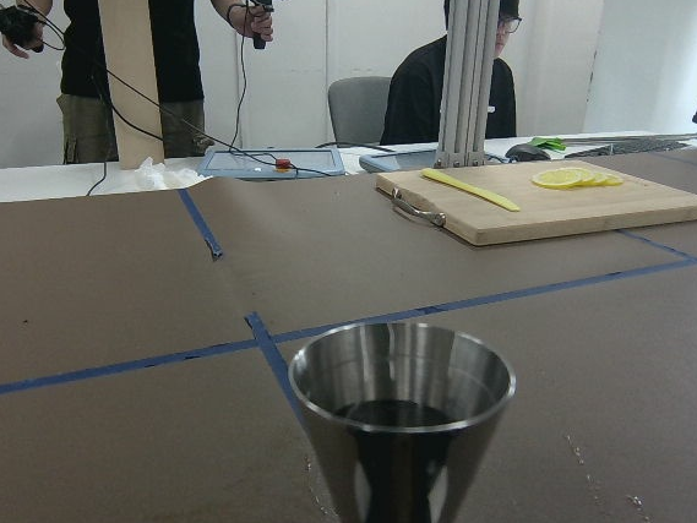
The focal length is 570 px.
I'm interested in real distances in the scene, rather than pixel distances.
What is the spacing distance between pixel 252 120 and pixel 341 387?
2553 millimetres

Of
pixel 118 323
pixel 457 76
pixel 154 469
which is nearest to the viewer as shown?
pixel 154 469

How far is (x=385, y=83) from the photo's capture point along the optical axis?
2113 mm

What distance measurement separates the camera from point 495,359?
0.190 m

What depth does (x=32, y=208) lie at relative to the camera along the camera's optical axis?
2.060ft

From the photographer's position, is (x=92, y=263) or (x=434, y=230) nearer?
(x=92, y=263)

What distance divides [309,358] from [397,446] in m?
0.051

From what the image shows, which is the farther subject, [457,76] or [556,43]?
[556,43]

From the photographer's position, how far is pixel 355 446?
15.6 cm

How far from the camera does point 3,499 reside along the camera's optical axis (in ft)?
0.793

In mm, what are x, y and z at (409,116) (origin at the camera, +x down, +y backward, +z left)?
(-445, -1754, -188)

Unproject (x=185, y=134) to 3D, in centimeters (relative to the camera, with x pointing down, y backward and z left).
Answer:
(-37.2, -166.8, 47.6)

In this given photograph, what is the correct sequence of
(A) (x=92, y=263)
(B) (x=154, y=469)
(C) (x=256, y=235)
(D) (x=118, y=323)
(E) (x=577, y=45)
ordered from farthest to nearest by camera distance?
(E) (x=577, y=45)
(C) (x=256, y=235)
(A) (x=92, y=263)
(D) (x=118, y=323)
(B) (x=154, y=469)

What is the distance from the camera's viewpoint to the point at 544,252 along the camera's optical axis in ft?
1.732

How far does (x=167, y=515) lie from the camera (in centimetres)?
23.5

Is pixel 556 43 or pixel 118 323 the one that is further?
pixel 556 43

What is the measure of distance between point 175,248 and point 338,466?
399mm

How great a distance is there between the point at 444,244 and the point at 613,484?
0.316 metres

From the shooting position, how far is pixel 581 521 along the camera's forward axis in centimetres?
23.6

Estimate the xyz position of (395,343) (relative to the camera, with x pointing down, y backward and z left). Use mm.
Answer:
(30, -206, -17)

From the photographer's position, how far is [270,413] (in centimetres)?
30.0

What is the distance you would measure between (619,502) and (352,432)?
0.520 ft

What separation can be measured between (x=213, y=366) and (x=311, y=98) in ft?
8.190
